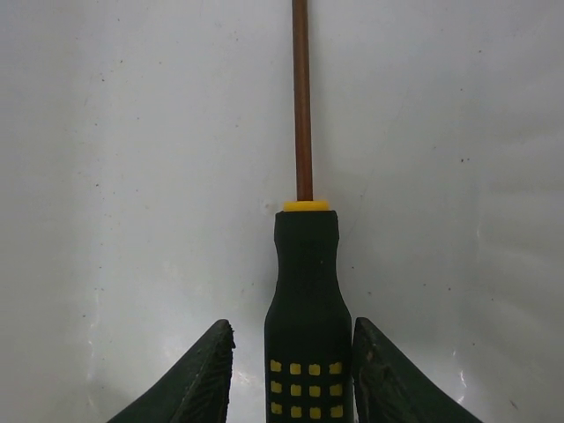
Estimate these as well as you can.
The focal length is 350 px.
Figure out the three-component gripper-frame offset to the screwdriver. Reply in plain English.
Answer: In the end effector's own frame, reaching the screwdriver takes a move of 0.4cm right, 0.7cm up and 0.3cm back.
